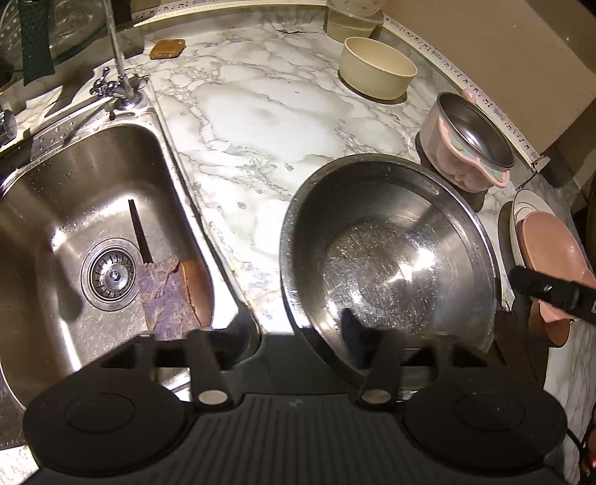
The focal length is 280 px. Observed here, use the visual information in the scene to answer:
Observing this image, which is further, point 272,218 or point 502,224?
point 502,224

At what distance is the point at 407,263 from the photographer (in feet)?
0.752

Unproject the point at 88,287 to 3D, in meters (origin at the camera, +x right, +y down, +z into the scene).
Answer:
(-0.320, 0.061, 0.341)

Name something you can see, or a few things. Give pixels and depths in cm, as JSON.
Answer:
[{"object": "sink", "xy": [93, 209], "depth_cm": 36.8}]

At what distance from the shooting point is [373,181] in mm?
225

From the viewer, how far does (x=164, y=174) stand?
29.3 cm

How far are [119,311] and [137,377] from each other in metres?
0.357

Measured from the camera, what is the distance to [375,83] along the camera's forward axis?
31.9 centimetres

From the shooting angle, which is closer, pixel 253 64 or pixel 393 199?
pixel 393 199

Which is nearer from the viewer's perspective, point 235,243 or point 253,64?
point 235,243

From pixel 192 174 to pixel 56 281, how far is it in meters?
0.312

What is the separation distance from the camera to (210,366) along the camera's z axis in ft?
0.233

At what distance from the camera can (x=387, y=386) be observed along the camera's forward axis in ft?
0.202

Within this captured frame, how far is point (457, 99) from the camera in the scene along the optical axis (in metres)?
0.291

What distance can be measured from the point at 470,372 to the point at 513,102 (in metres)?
0.462

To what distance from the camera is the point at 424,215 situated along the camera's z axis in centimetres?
23.3

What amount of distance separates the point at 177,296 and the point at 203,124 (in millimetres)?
218

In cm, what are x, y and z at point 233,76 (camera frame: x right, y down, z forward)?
(-8.5, -23.4, 32.3)
